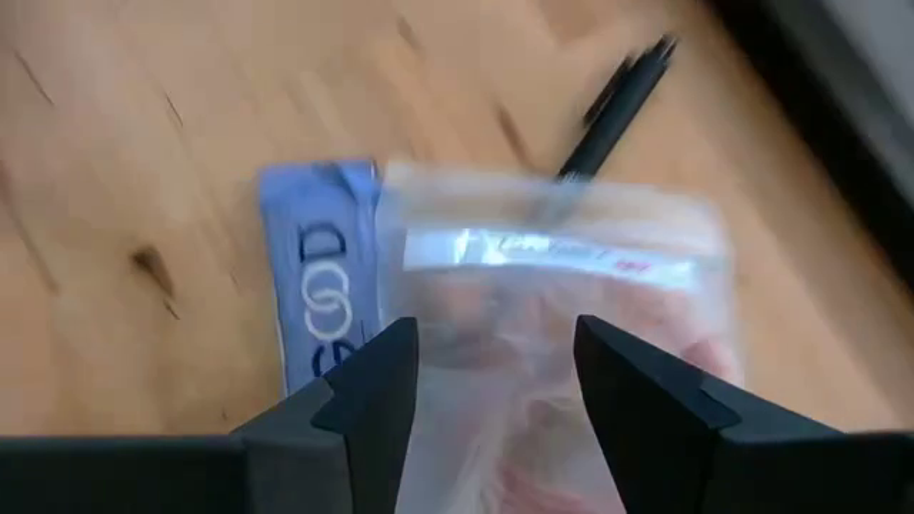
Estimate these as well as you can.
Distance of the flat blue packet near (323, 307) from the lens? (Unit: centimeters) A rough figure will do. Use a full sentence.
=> The flat blue packet near (323, 307) sits 13 cm from the camera.
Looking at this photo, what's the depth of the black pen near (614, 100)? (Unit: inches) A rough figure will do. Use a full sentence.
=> In this image, the depth of the black pen near (614, 100) is roughly 6 in.
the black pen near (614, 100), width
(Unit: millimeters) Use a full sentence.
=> Measured across, the black pen near (614, 100) comes to 13 mm.
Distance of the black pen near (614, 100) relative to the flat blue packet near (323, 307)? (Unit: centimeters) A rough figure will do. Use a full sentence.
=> The black pen near (614, 100) lies at a distance from the flat blue packet near (323, 307) of about 11 cm.
